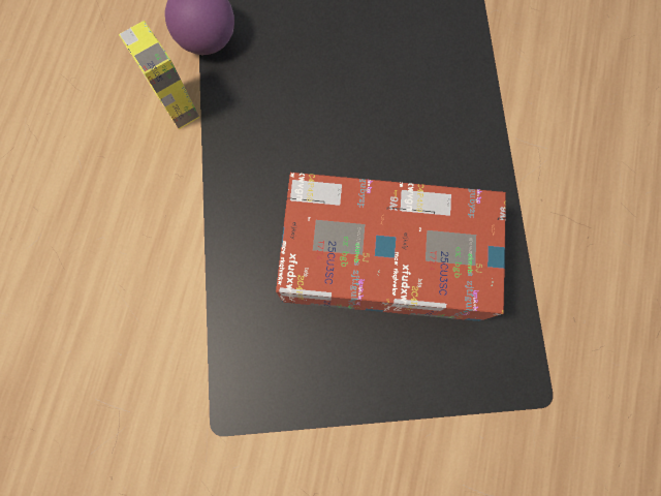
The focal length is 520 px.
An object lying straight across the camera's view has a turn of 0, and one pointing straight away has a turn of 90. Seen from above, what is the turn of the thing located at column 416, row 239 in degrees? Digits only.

5

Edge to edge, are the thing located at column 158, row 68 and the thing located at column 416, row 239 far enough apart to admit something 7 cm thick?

yes

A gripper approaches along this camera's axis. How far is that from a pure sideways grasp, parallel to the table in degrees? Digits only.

77

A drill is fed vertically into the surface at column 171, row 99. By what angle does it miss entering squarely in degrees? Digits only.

90

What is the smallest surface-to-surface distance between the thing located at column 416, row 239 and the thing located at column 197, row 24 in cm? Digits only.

14

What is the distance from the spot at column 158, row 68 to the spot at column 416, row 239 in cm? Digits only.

22

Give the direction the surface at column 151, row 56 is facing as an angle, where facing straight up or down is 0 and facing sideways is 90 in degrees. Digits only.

0

